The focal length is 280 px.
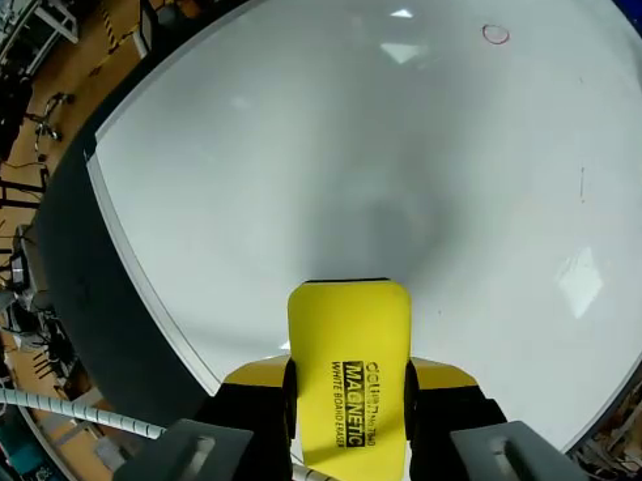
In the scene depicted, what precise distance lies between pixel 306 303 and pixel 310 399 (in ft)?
0.125

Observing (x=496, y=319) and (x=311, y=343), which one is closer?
(x=311, y=343)

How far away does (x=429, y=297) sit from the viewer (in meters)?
0.166

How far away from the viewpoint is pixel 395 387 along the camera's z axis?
0.293 feet

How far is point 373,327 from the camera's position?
0.094 m

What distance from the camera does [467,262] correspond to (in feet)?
0.537

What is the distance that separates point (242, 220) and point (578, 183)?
0.270 metres

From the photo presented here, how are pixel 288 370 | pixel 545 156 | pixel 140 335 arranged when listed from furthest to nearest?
1. pixel 140 335
2. pixel 545 156
3. pixel 288 370

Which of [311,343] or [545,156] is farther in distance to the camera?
[545,156]

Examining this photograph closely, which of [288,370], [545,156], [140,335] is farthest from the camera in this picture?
[140,335]

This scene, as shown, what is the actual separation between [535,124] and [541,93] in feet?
0.130

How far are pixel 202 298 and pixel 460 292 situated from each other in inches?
7.02

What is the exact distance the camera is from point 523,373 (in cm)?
15.8

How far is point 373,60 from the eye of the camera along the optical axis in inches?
6.68

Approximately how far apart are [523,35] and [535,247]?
0.210 m

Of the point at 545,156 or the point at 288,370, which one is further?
the point at 545,156

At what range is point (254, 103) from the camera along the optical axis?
0.583ft

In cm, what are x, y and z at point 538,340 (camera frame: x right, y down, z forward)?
(16.9, 8.0, 15.7)

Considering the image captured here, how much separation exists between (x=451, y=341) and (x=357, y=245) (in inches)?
3.70

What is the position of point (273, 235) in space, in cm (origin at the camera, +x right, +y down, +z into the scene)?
(-3.0, -0.3, 17.6)

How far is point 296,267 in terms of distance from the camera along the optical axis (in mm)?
174

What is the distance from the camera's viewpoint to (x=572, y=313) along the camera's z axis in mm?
153

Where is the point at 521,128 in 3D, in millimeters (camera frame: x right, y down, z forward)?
(151, -88, 158)
